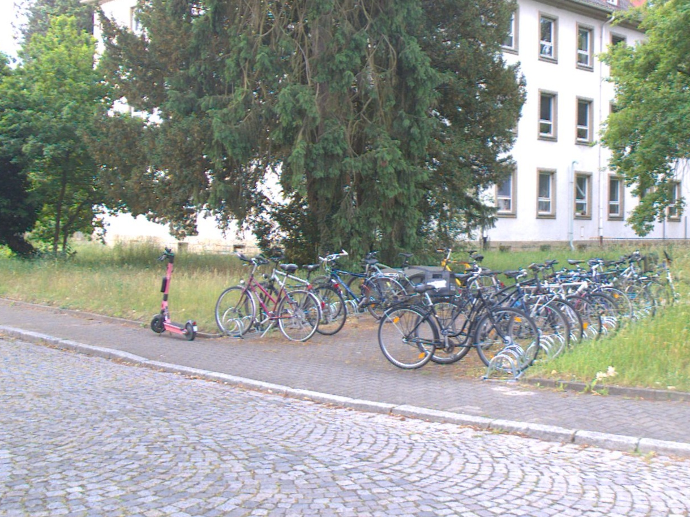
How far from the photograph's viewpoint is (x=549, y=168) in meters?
42.2

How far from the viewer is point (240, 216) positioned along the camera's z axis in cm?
1930

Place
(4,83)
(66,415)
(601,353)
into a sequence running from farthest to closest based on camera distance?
1. (4,83)
2. (601,353)
3. (66,415)

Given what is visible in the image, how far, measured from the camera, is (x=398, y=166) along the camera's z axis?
18749mm

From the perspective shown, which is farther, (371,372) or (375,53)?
(375,53)

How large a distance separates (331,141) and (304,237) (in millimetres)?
4490

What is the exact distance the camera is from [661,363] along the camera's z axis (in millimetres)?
9077

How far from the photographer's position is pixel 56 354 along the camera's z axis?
12.9m

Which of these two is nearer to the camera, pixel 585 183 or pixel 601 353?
pixel 601 353

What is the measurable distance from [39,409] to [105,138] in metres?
13.6

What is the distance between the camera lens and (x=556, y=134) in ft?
139

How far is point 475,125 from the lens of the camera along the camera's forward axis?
76.3 feet

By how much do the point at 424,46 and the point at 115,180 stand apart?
10530 millimetres

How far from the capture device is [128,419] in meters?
7.93

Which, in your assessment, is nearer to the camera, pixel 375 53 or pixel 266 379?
pixel 266 379

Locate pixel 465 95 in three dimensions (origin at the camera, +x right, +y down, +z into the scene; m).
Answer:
(2.89, -3.74, 21.66)

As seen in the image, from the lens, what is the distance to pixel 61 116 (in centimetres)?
2597

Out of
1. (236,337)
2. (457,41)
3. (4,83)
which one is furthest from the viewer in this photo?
(4,83)

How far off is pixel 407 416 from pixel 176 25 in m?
14.3

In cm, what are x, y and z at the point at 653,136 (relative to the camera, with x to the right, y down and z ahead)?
(964, -363, 2779)

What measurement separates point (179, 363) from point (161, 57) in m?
10.3

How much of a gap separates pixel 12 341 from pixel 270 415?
7.43m

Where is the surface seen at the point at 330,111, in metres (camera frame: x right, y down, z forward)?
(-0.28, -2.86, 18.62)
